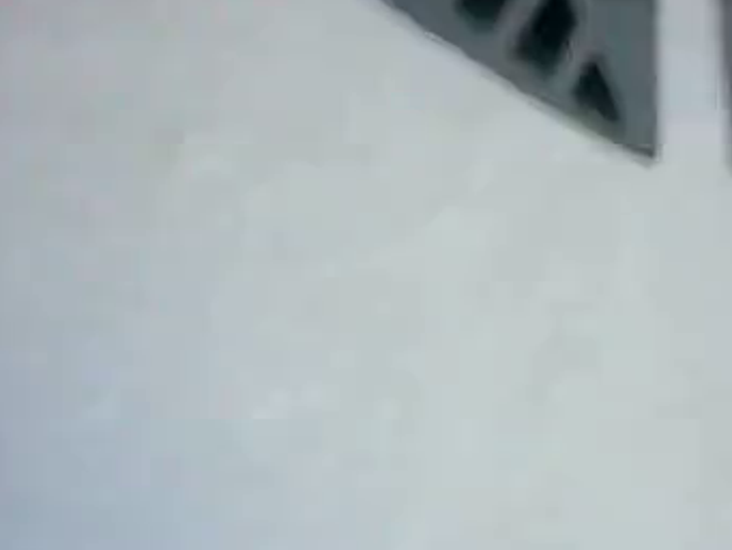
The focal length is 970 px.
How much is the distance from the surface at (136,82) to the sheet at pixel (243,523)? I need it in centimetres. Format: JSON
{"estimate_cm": 9.6}
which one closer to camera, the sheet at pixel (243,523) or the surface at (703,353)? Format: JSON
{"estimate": "sheet at pixel (243,523)"}
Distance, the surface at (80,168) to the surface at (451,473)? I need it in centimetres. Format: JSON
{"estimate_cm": 9.4}
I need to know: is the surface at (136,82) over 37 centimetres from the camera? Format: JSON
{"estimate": false}
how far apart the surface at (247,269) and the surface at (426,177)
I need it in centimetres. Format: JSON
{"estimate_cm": 4.5}
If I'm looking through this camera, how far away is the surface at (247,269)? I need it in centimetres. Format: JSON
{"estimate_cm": 19.1}
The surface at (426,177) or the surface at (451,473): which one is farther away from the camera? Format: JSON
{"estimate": "surface at (426,177)"}
